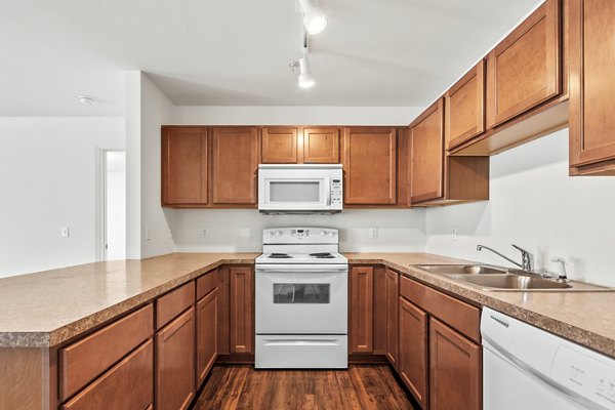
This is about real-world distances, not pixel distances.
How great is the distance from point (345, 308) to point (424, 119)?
165 centimetres

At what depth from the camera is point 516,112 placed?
145 centimetres

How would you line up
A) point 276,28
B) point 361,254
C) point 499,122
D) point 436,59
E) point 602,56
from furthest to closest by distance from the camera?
point 361,254
point 436,59
point 276,28
point 499,122
point 602,56

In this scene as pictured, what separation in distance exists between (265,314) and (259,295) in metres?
0.15

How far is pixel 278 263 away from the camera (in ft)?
8.42

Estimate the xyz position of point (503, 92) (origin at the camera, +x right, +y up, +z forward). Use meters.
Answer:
(0.96, 0.55, 1.55)

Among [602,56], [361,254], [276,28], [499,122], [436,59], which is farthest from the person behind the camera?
[361,254]

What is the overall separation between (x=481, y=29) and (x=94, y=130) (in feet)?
12.4

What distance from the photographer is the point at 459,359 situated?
1.45 meters

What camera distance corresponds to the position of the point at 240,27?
1.90m

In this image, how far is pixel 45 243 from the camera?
3473 millimetres

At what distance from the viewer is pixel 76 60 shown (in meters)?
2.32

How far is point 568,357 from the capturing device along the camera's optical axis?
823 millimetres

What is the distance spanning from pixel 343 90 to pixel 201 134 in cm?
135

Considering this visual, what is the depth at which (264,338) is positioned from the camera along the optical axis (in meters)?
2.55

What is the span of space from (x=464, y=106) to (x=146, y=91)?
2.36 meters

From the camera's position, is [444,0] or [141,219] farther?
[141,219]

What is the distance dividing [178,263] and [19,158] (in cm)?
272

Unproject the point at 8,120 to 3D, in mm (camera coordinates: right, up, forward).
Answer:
(-3277, 927, 3500)

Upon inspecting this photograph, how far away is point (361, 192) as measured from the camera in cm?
294

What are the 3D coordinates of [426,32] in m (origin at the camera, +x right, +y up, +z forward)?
(0.73, 1.06, 1.95)

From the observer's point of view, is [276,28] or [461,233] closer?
[276,28]

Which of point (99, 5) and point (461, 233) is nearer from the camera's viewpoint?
point (99, 5)
